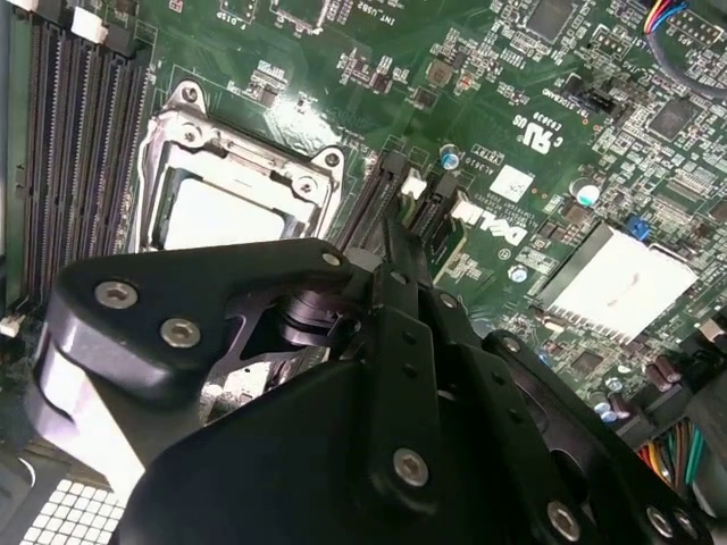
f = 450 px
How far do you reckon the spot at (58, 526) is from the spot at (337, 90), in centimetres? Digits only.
24.7

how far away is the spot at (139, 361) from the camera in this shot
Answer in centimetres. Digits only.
6.7

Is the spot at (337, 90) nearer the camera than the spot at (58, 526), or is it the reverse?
spot at (337, 90)

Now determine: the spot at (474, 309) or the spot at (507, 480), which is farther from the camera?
spot at (474, 309)

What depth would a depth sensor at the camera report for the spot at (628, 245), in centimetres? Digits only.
17.7

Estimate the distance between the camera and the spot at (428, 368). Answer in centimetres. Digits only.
9.0

